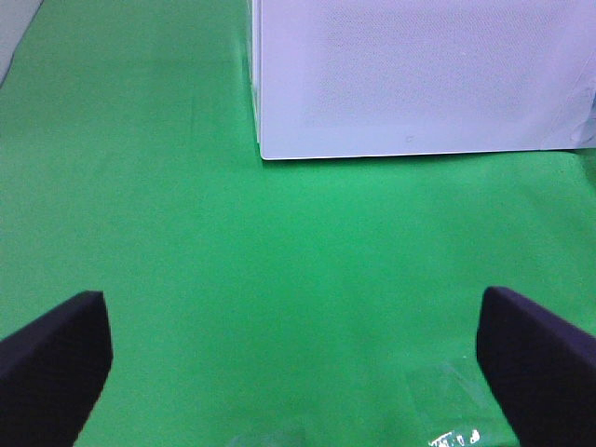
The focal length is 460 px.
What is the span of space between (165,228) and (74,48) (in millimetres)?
385

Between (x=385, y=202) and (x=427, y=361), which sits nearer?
(x=427, y=361)

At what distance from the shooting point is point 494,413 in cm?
35.7

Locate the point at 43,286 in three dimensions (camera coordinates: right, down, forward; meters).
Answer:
(-0.228, 0.075, 0.418)

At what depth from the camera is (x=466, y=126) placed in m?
0.51

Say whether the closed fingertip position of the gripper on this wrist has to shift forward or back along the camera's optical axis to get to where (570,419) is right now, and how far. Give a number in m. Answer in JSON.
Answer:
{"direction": "back", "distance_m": 0.034}

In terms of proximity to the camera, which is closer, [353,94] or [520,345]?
[520,345]

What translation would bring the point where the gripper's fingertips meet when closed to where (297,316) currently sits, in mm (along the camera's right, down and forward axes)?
(1, 68, 286)

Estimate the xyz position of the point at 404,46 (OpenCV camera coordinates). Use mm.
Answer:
(101, -147, 431)

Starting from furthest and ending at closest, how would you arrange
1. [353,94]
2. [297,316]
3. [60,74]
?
1. [60,74]
2. [353,94]
3. [297,316]

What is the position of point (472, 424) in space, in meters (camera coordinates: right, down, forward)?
(0.134, 0.168, 0.352)

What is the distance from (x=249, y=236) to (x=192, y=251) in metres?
0.06

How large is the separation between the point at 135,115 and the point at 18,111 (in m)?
0.15

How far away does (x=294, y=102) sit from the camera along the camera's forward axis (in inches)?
18.15

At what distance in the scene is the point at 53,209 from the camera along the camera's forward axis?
477 mm

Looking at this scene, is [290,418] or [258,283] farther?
[258,283]

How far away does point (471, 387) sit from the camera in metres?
0.37

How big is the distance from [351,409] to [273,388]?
62 millimetres

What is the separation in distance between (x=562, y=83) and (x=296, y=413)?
42.0 cm

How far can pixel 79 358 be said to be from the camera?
0.10 metres

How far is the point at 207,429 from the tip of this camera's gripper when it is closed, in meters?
0.27

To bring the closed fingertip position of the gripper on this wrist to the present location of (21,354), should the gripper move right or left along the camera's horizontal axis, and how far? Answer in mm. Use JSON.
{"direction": "left", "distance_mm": 51}

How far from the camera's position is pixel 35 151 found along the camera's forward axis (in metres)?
0.53

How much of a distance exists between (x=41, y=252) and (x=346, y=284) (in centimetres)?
29.2

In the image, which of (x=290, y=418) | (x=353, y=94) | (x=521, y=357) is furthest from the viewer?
(x=353, y=94)

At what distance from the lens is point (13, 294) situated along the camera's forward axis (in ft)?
1.35

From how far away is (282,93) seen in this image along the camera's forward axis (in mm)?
444
